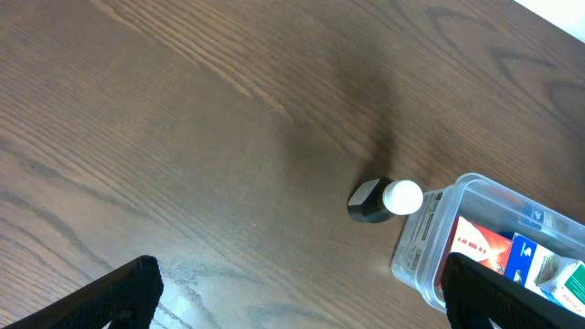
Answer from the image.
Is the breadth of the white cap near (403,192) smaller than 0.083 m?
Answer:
Yes.
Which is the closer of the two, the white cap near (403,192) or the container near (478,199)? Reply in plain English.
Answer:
The closer one is the white cap.
